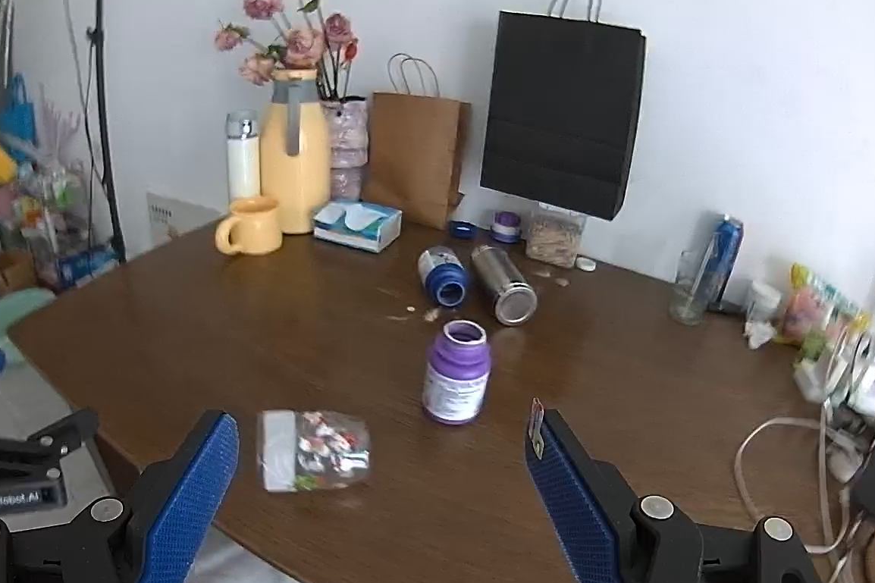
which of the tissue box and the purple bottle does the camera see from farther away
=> the tissue box
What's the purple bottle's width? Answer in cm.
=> 6.4 centimetres
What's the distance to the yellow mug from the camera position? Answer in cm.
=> 76.6 centimetres
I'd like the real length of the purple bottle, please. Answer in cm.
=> 11.1 centimetres
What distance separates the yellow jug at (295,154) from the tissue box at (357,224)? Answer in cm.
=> 16.9 centimetres
